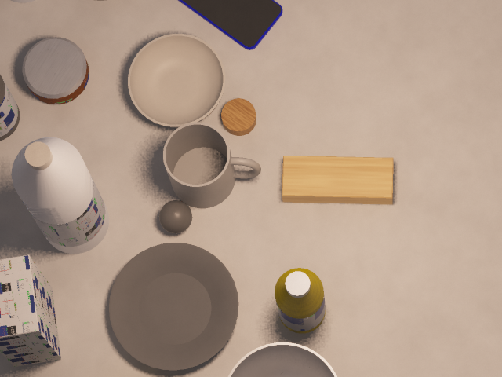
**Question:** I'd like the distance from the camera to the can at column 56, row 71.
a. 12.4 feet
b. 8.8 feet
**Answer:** b

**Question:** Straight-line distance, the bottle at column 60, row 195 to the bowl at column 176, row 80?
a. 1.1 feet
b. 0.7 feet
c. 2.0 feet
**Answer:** a

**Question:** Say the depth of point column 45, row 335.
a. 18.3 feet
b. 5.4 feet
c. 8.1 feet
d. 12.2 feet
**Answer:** c

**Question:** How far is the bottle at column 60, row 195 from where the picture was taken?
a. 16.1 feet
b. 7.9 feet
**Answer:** b

